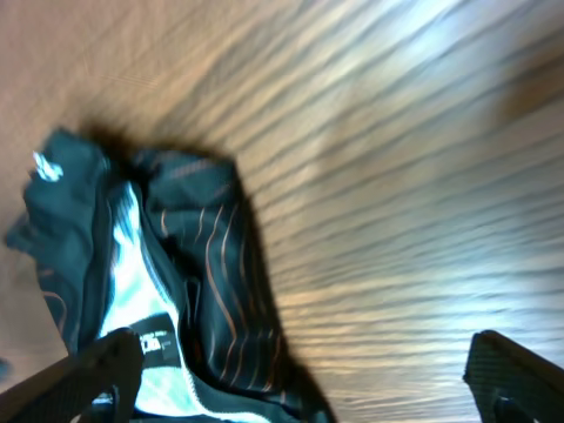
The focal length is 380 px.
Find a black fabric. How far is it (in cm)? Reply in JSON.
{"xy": [196, 217], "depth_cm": 18.4}
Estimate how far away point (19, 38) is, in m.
0.21
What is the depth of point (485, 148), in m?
0.13
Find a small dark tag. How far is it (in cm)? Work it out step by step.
Location: (155, 329)
Endpoints: (149, 317), (164, 365)
Size in pixels = √((164 - 149)² + (365 - 317)²) = 50 px
Actual size ≈ 2.8 cm
Depth = focal length · actual size / size in pixels = 380 · 2.8 / 50 = 21.3 cm
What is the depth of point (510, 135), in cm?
12.9
